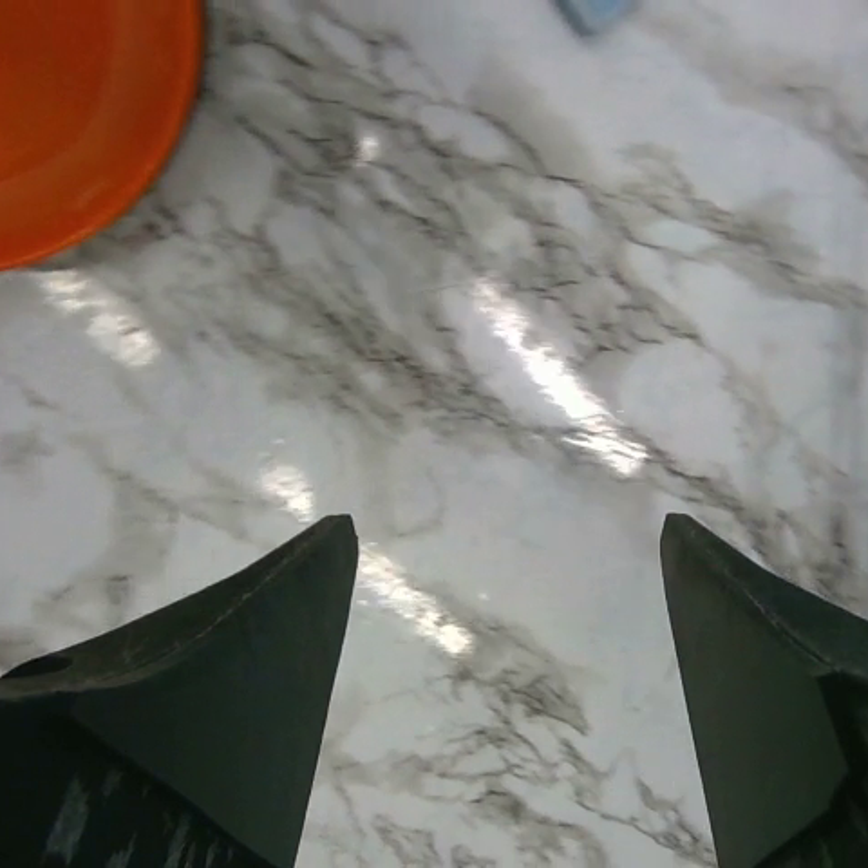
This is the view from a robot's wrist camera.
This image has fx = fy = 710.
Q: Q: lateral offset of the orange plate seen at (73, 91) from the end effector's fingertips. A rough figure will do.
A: 13 centimetres to the left
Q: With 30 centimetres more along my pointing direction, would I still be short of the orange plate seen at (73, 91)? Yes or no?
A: no
